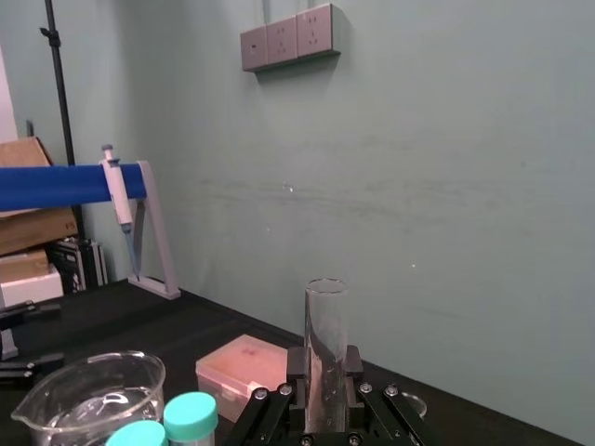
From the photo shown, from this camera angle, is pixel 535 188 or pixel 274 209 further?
pixel 274 209

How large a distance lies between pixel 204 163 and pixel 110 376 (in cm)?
86.4

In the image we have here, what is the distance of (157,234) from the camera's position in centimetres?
73.0

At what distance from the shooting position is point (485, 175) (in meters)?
0.63

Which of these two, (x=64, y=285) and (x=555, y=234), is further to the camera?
(x=64, y=285)

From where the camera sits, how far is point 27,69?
6.170 ft

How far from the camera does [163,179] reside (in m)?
1.26

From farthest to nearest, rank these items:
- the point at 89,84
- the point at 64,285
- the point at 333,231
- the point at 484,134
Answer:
the point at 64,285 > the point at 89,84 > the point at 333,231 > the point at 484,134

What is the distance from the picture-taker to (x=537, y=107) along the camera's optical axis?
0.57 meters

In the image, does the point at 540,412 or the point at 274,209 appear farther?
the point at 274,209

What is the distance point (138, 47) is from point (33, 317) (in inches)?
43.34

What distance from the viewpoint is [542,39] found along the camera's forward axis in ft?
1.81

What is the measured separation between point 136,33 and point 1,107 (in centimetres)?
148.8

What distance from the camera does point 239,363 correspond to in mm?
419

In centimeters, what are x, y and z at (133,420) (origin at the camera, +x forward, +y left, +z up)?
(25.1, 11.6, -13.3)

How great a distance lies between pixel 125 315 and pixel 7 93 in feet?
7.30

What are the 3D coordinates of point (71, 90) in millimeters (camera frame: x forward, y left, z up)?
(1591, 1010, 608)

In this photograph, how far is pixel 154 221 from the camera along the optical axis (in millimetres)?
728

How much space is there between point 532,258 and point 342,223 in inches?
14.75

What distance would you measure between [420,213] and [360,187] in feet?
0.47

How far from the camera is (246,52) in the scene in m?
0.87

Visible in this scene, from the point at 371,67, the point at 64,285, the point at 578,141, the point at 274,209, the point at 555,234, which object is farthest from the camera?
the point at 64,285

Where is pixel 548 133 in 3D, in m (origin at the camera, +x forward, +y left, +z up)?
(0.566, -0.385, 0.149)
